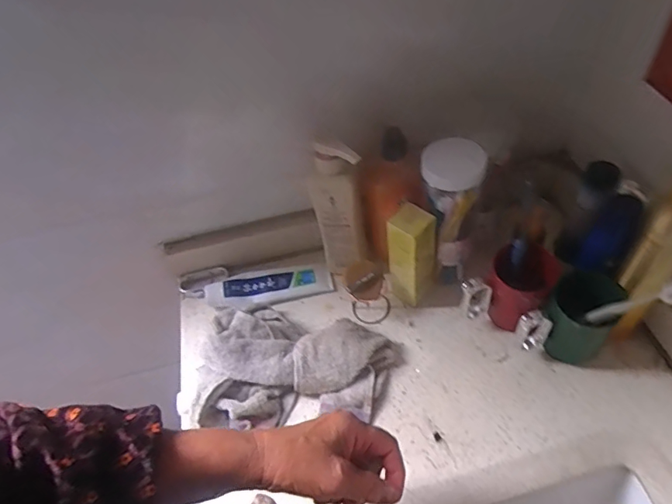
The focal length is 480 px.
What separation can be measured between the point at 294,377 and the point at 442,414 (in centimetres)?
17.8

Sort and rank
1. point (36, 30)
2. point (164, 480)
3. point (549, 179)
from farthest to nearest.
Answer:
point (36, 30)
point (549, 179)
point (164, 480)

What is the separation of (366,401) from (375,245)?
210 millimetres

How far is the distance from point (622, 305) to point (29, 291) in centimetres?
79.3

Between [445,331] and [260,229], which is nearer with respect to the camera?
[445,331]

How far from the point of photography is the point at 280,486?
1.186 ft

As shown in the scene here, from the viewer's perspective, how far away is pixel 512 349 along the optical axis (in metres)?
0.577

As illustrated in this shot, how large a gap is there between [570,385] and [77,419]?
0.495m

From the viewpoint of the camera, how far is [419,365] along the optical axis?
0.585 m

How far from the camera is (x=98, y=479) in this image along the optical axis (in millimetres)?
318

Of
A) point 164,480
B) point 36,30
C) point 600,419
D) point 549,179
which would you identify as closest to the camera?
point 164,480

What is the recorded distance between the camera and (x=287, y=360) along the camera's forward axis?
1.881 feet

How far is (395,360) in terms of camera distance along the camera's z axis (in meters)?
0.586

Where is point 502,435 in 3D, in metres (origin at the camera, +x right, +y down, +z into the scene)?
(0.185, 0.203, 0.521)

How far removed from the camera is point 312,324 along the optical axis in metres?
0.648

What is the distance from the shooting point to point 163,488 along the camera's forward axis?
0.347 m

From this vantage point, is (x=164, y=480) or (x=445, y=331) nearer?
(x=164, y=480)

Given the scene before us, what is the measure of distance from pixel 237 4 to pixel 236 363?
0.487m

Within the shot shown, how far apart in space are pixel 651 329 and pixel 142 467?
0.550 meters

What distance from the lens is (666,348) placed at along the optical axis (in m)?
0.538

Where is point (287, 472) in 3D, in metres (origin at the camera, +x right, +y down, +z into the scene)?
(-0.035, 0.164, 0.360)

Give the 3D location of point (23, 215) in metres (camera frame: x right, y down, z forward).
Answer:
(-0.397, -0.046, 0.634)

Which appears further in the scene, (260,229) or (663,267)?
(260,229)
